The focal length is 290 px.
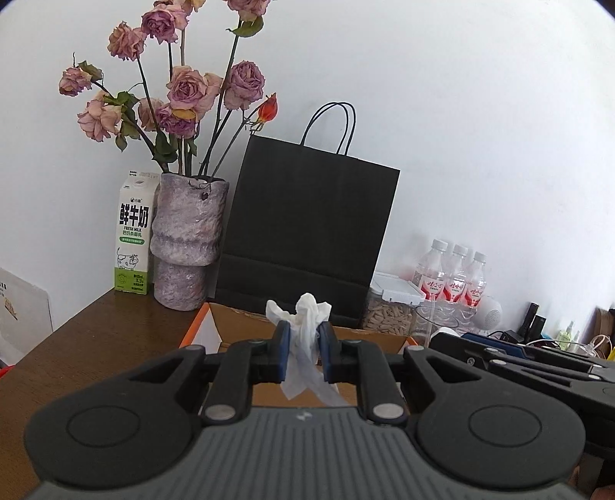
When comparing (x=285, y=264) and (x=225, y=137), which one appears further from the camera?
(x=225, y=137)

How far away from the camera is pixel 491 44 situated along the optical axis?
1.482 feet

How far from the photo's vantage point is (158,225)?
0.434m

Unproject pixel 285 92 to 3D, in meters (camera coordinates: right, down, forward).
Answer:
(-0.040, -0.320, 0.493)

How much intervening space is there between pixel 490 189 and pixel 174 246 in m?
0.666

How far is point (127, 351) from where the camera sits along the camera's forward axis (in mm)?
330

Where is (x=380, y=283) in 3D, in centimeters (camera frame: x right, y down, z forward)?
(13.8, 4.7, 51.7)

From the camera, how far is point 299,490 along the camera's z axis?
0.037 m

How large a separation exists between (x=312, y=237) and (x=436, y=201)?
0.973ft

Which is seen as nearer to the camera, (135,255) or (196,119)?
(196,119)

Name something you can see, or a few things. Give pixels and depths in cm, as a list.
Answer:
- crumpled tissue [306, 339]: 13.6 cm

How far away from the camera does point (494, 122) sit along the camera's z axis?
1.673ft

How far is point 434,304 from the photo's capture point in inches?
19.70

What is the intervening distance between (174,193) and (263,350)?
39.2 centimetres

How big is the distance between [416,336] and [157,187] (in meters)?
0.543

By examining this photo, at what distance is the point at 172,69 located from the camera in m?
0.292

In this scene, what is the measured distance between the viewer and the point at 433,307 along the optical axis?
495 mm

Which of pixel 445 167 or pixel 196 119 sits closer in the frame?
pixel 196 119
